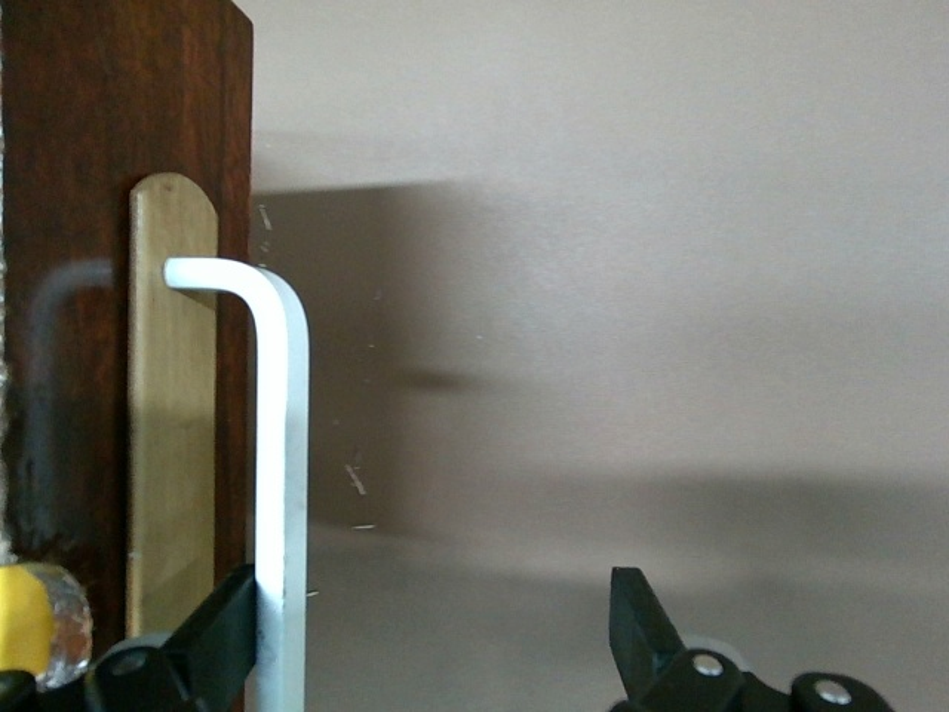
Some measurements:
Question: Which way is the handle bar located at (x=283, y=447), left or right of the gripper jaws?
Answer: left

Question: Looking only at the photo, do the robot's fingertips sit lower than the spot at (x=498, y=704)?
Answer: no

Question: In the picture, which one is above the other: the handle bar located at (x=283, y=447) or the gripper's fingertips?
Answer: the handle bar located at (x=283, y=447)

